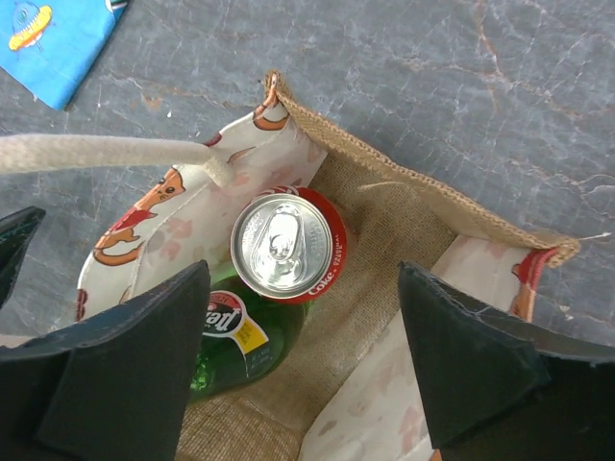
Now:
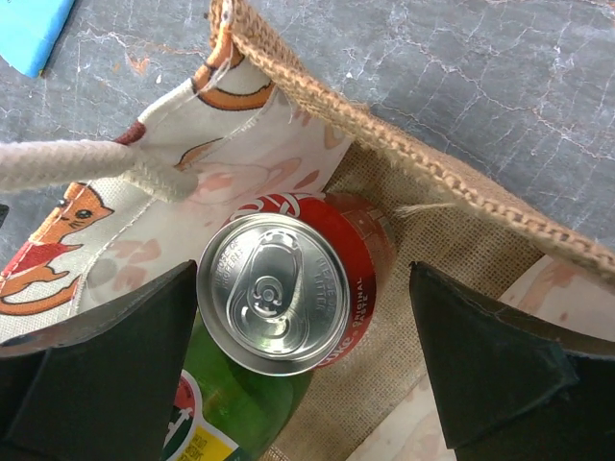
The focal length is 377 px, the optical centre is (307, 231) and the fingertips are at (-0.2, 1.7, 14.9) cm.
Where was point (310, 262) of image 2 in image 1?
[307, 223]
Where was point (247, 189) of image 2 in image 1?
[255, 187]
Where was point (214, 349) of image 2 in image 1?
[242, 282]
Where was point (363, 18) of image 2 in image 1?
[328, 76]
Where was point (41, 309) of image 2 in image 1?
[119, 263]
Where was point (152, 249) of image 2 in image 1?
[187, 229]
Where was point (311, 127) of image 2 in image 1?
[302, 145]
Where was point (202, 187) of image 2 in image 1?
[232, 182]
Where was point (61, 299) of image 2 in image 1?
[130, 257]
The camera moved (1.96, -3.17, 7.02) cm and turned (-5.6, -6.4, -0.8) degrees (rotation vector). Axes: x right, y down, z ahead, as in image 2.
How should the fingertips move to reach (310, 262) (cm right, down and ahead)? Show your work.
Same point in image 1: (307, 223)
Lens distortion: small
Without the rotation = (307, 223) rotated by (5.6, 6.4, 0.8) degrees = (350, 186)
Shift in y = 186 − 262 = -76 px
Pixels from centre = 186 − 231 = -45 px
Depth = (focal length × move down − pixels from centre × move ahead) / shift = (377 × (-3.17) − (-45) × 7.02) / (-76) = (-1195.09 − (-315.9)) / (-76) = -879.19 / (-76) = 11.6 cm
Right of the camera = (x − centre x) × depth / focal length = (310 − 307) × 11.6 / 377 = 0.1 cm
Down from the camera = (y − centre y) × depth / focal length = (262 − 231) × 11.6 / 377 = 1.0 cm
From the fingertips = (right, down, depth) − fingertips = (0.1, 1.0, 11.6) − (-0.2, 1.7, 14.9) = (0.3, -0.7, -3.3) cm
Would the fingertips close on that exact spot? no
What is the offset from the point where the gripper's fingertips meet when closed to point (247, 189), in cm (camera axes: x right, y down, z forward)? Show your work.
Same point in image 1: (255, 187)
Lens distortion: small
Without the rotation = (255, 187) rotated by (5.6, 6.4, 0.8) degrees = (298, 149)
Shift in x = 298 − 247 = 51 px
Pixels from centre = 298 − 307 = -9 px
Depth = (focal length × move right − pixels from centre × move ahead) / shift = (377 × 1.96 − (-9) × 7.02) / 51 = (738.92 − (-63.18)) / 51 = 802.1 / 51 = 15.7 cm
Right of the camera = (x − centre x) × depth / focal length = (247 − 307) × 15.7 / 377 = -2.5 cm
Down from the camera = (y − centre y) × depth / focal length = (189 − 231) × 15.7 / 377 = -1.7 cm
From the fingertips = (right, down, depth) − fingertips = (-2.5, -1.7, 15.7) − (-0.2, 1.7, 14.9) = (-2.3, -3.4, 0.8) cm
Would the fingertips close on that exact spot? no
